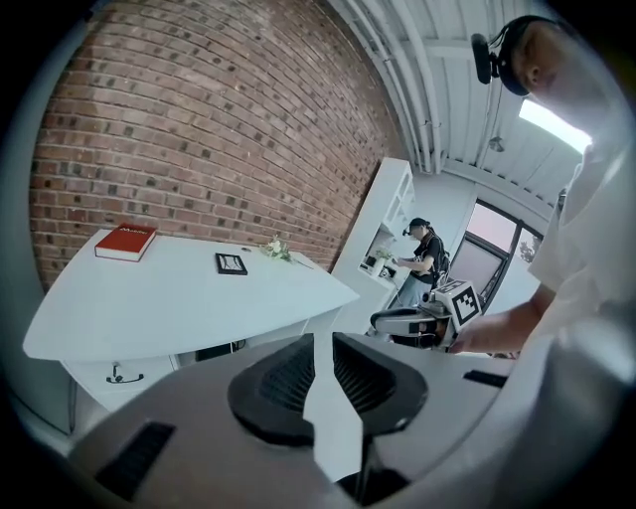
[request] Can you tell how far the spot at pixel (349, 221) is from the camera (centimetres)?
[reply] about 152.2cm
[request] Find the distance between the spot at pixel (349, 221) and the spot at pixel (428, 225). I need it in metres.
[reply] about 0.845m
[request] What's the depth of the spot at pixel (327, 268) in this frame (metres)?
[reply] about 1.657m
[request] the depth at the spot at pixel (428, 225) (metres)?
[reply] about 1.347m
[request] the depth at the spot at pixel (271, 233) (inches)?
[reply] about 37.4in
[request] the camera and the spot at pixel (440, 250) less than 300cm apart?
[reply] yes
